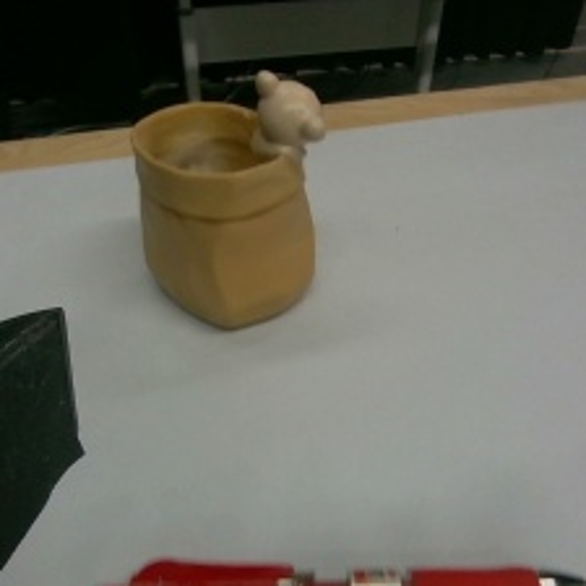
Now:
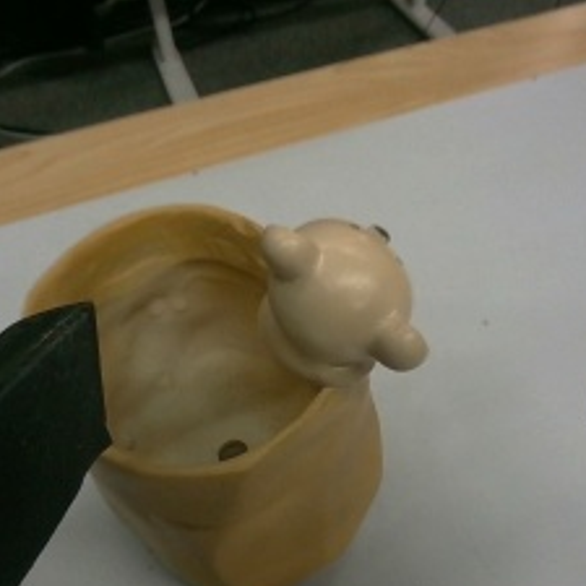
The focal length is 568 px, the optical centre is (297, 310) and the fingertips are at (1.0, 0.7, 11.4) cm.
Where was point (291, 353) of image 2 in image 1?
[263, 141]
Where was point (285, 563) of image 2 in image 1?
[255, 289]
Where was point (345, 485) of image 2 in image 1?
[290, 243]
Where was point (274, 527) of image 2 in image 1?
[251, 243]
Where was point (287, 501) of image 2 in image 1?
[256, 221]
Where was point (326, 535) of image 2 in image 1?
[279, 278]
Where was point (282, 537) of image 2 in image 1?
[251, 253]
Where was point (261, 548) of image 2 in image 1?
[242, 257]
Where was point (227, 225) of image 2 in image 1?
[240, 115]
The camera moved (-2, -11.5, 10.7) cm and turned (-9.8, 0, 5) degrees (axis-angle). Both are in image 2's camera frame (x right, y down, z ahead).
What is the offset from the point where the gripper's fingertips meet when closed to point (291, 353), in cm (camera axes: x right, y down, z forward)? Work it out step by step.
Match in image 1: (263, 141)
Lens distortion: small
Without the rotation = (263, 141) rotated by (9.8, 0, -5) degrees = (241, 33)
Disparity in y = 33 − 353 = -320 px
Pixels from centre = 33 − 310 = -277 px
Depth = (focal length × move down − pixels from centre × move ahead) / disparity = (568 × (-11.5) − (-277) × 10.7) / (-320) = (-6532 − (-2963.9)) / (-320) = -3568.1 / (-320) = 11.2 cm
Right of the camera = (x − centre x) × depth / focal length = (291 − 297) × 11.2 / 568 = -0.1 cm
Down from the camera = (y − centre y) × depth / focal length = (353 − 310) × 11.2 / 568 = 0.8 cm
From the fingertips = (right, down, depth) − fingertips = (-0.1, 0.8, 11.2) − (1.0, 0.7, 11.4) = (-1.1, 0.1, -0.2) cm
If I closed now, would that point be between the fingertips? yes
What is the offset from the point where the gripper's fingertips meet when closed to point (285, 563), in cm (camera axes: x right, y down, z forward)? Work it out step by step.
Match in image 1: (255, 289)
Lens distortion: small
Without the rotation = (255, 289) rotated by (9.8, 0, -5) degrees = (248, 194)
Disparity in y = 194 − 563 = -369 px
Pixels from centre = 194 − 310 = -116 px
Depth = (focal length × move down − pixels from centre × move ahead) / disparity = (568 × (-11.5) − (-116) × 10.7) / (-369) = (-6532 − (-1241.2)) / (-369) = -5290.8 / (-369) = 14.3 cm
Right of the camera = (x − centre x) × depth / focal length = (285 − 297) × 14.3 / 568 = -0.3 cm
Down from the camera = (y − centre y) × depth / focal length = (563 − 310) × 14.3 / 568 = 6.4 cm
From the fingertips = (right, down, depth) − fingertips = (-0.3, 6.4, 14.3) − (1.0, 0.7, 11.4) = (-1.3, 5.7, 2.9) cm
If I closed now, would that point be between the fingertips? no
